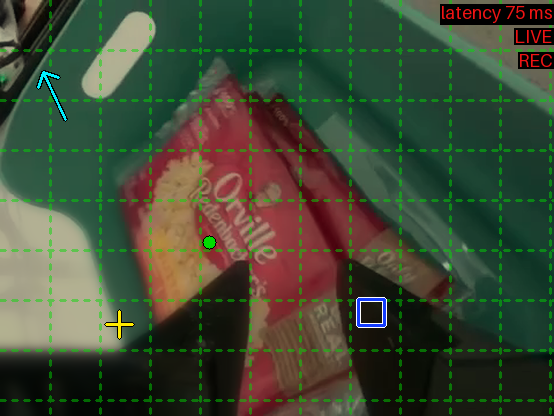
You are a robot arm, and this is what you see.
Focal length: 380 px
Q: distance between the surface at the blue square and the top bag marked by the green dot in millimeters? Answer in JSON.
{"value_mm": 117}
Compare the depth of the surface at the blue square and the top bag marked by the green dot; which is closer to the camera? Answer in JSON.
{"value": "surface at the blue square"}
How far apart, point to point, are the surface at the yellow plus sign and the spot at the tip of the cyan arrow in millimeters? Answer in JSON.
{"value_mm": 147}
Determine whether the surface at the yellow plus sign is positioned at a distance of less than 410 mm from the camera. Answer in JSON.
{"value": true}
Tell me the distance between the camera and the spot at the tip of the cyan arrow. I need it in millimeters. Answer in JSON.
{"value_mm": 203}
